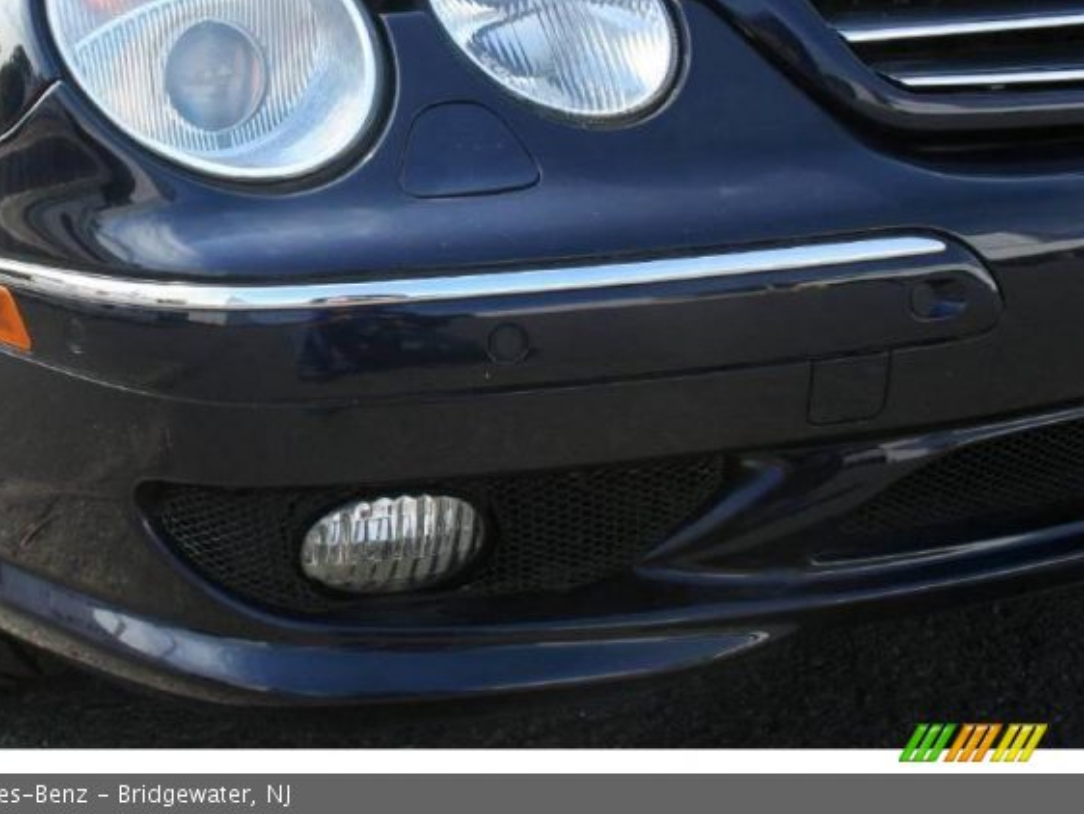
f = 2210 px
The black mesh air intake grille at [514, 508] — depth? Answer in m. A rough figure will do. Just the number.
1.6
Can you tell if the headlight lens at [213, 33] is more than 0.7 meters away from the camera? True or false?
True
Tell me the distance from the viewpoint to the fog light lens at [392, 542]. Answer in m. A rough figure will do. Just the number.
1.6
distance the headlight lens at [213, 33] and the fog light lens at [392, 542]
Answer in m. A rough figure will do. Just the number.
0.4
